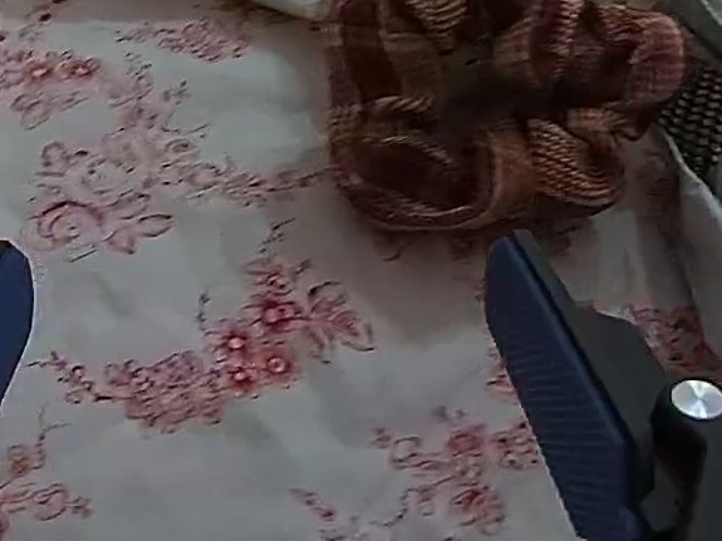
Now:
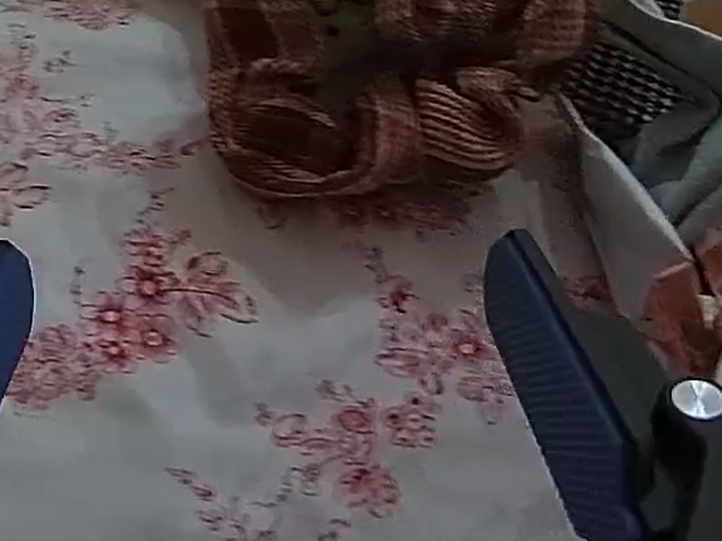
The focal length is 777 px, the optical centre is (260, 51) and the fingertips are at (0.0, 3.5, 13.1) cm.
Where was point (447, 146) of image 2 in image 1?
[558, 183]
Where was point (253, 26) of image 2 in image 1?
[376, 65]
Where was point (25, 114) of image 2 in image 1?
[145, 144]
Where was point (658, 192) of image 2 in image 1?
out of view
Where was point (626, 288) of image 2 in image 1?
[717, 325]
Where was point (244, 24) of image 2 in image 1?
[367, 62]
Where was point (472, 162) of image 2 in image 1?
[580, 199]
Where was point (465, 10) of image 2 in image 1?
[576, 53]
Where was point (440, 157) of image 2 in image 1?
[550, 194]
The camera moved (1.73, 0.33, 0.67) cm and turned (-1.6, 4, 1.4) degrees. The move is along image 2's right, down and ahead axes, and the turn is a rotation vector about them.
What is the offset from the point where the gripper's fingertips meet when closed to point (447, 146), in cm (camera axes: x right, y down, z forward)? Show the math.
In image 1: (558, 183)
Lens distortion: too large to triangulate
Depth ≈ 18.1 cm
Right of the camera ≈ 4.5 cm
Down from the camera ≈ 2.3 cm
From the fingertips = (right, down, depth) − fingertips = (4.5, 2.3, 18.1) − (0.0, 3.5, 13.1) = (4.5, -1.2, 5.0) cm
Between the fingers? no
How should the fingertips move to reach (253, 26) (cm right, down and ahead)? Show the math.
In image 1: (376, 65)
Lens distortion: small
With the camera's turn undone = (376, 65) rotated by (1.6, -4, -1.4) degrees = (321, 41)
Shift in x = 321 − 253 = 68 px
Pixels from centre = 321 − 260 = 61 px
Depth = (focal length × move right − pixels from centre × move ahead) ÷ shift = (777 × 1.73 − 61 × 0.67) ÷ 68 = (1344.21 − 40.87) ÷ 68 = 1303.34 ÷ 68 = 19.2 cm
Right of the camera = (x − centre x) × depth ÷ focal length = (253 − 260) × 19.2 ÷ 777 = -0.2 cm
Down from the camera = (y − centre y) × depth ÷ focal length = (26 − 51) × 19.2 ÷ 777 = -0.6 cm
From the fingertips = (right, down, depth) − fingertips = (-0.2, -0.6, 19.2) − (0.0, 3.5, 13.1) = (-0.2, -4.1, 6.1) cm
Between the fingers? no
